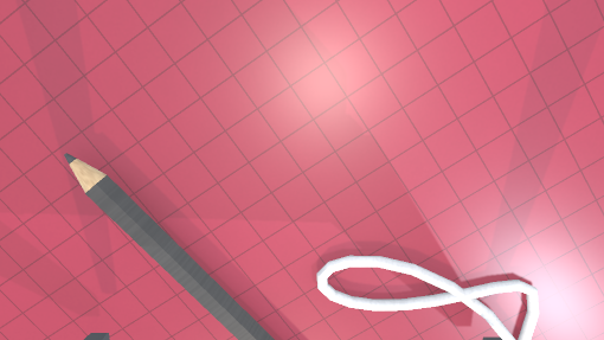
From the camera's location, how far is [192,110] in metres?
0.114

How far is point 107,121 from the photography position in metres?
0.116

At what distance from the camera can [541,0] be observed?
105mm

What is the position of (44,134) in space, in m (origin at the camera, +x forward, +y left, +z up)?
(0.117, 0.065, 0.009)

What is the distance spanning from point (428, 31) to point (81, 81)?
0.085 meters

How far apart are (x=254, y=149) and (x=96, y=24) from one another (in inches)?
1.86

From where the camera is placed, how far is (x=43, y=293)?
0.131 meters

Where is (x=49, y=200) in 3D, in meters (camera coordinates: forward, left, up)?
(0.122, 0.067, -0.008)

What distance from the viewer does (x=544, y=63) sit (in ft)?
0.358

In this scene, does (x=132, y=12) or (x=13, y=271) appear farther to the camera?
(x=13, y=271)

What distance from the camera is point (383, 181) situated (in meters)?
0.119

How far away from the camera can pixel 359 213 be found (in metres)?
0.122

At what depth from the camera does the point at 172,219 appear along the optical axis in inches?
4.86

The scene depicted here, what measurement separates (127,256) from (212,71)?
57mm

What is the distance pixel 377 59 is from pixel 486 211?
5.0 cm
